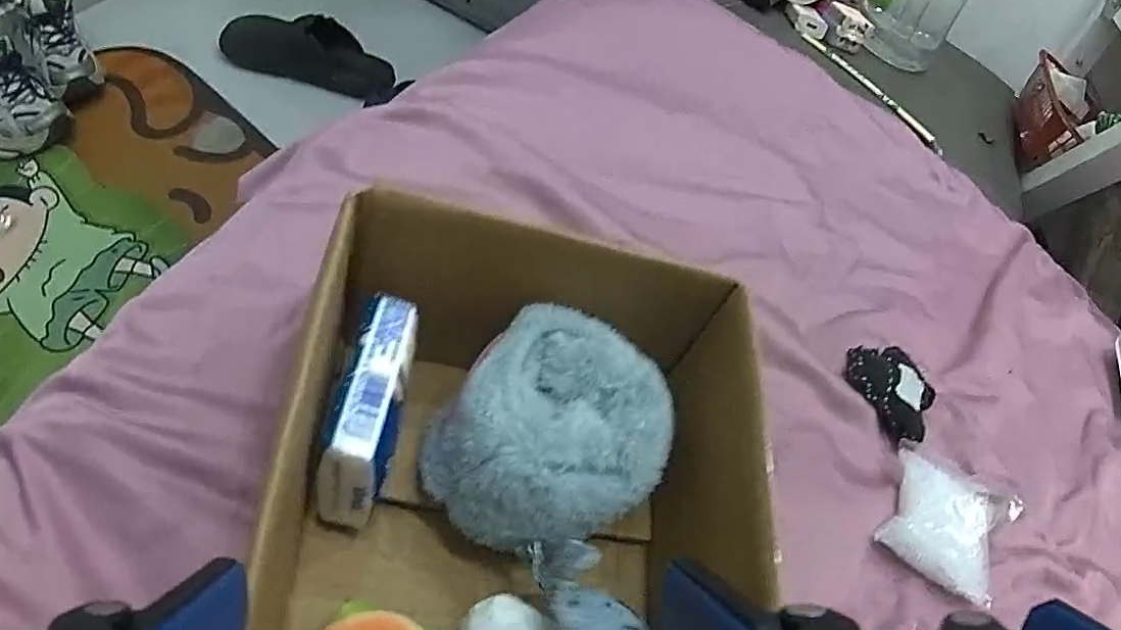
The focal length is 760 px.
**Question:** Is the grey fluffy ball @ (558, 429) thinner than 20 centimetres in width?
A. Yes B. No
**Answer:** A. Yes

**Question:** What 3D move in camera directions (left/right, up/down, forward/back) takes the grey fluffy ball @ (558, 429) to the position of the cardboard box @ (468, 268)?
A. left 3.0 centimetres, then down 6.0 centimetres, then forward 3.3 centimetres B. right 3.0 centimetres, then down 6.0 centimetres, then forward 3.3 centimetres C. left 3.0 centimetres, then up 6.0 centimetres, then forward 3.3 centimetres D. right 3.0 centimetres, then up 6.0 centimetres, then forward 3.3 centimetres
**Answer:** C. left 3.0 centimetres, then up 6.0 centimetres, then forward 3.3 centimetres

